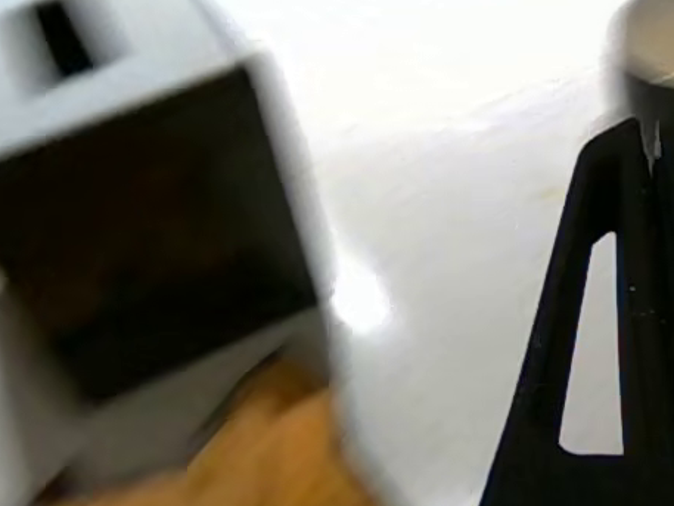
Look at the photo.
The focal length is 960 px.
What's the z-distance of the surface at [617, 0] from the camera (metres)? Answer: approximately 0.63 metres
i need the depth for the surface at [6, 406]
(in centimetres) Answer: approximately 49 centimetres
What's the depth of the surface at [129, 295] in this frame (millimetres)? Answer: approximately 452 millimetres
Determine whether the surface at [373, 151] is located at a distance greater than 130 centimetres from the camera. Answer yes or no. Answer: no
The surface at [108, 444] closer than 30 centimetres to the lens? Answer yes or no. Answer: no
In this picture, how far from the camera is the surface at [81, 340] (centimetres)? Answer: approximately 46 centimetres
